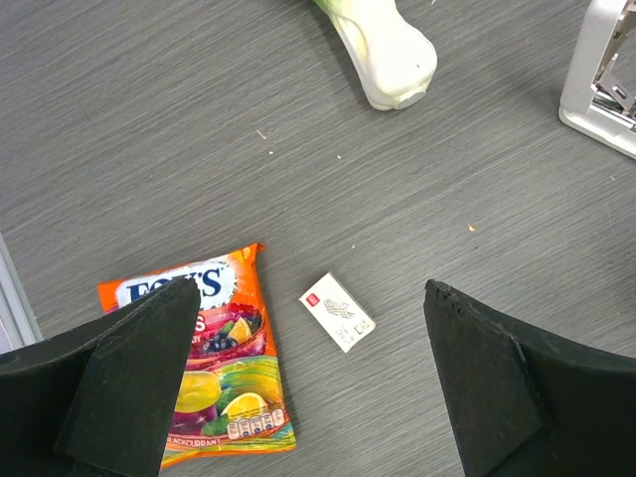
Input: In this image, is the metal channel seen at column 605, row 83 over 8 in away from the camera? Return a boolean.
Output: true
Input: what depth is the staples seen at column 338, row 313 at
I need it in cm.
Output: 28.8 cm
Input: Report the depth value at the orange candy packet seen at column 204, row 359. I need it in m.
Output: 0.280 m
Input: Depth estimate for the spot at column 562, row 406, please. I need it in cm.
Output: 6.7 cm
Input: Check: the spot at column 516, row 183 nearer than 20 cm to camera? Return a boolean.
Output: false
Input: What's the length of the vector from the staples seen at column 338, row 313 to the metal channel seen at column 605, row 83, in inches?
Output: 9.4 in
